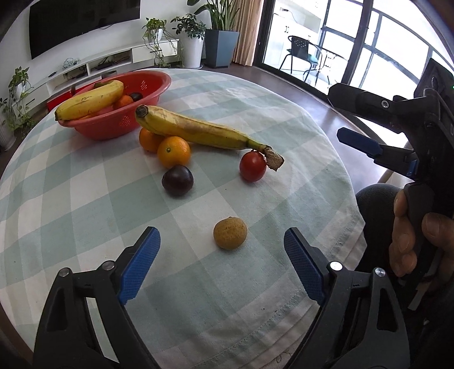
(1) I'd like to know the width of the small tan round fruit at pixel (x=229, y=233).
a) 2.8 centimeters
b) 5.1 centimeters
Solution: a
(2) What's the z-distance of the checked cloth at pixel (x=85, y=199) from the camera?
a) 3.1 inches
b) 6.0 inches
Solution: b
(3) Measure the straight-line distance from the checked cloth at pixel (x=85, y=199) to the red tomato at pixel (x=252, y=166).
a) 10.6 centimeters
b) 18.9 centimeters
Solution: b
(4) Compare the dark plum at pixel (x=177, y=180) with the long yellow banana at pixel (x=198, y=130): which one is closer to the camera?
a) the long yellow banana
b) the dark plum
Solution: b
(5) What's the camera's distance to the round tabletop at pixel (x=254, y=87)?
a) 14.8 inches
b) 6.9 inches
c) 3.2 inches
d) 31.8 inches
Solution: a
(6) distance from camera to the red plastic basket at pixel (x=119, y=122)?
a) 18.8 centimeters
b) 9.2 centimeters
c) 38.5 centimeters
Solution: a
